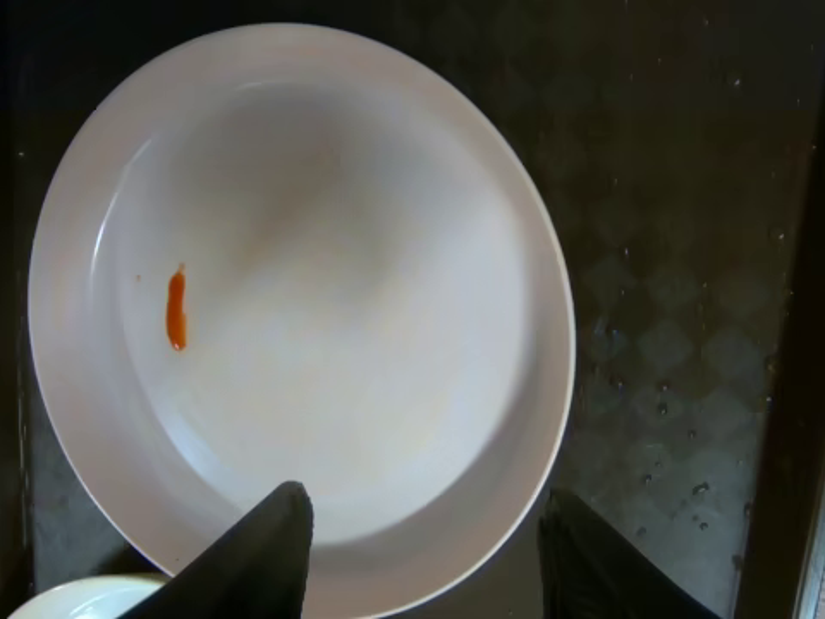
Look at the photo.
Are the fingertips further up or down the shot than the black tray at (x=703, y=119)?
down

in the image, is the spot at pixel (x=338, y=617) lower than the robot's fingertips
yes

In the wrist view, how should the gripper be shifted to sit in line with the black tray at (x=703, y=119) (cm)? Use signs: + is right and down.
[8.0, -5.4]

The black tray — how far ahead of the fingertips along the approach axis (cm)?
9.4

